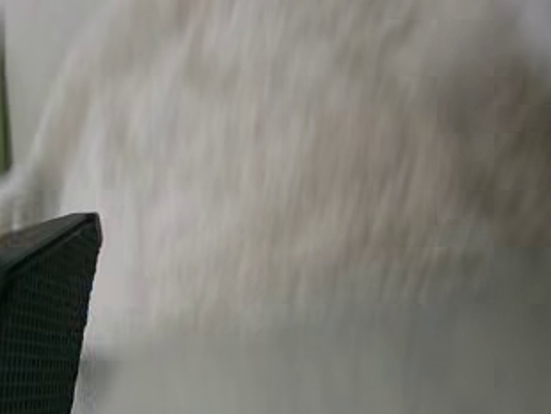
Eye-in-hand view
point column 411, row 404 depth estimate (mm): 125
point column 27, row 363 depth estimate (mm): 75
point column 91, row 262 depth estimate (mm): 101
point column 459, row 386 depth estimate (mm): 112
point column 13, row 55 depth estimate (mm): 482
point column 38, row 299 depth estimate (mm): 78
